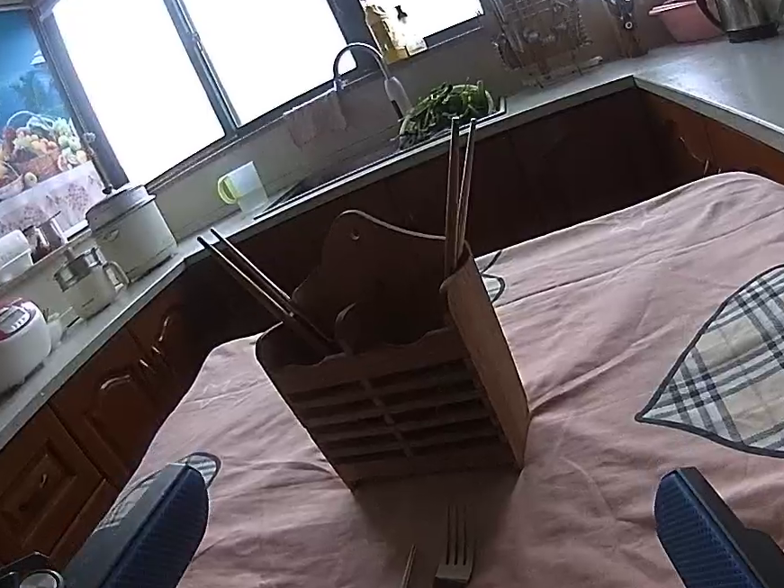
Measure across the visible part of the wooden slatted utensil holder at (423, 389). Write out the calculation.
Real size ≈ 18.4 cm
Opposite edges: (333, 223), (429, 472)
Size in pixels = √((429 − 333)² + (472 − 223)²) = 267 px
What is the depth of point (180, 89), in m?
2.116
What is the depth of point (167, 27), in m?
1.985
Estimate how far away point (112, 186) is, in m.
2.280
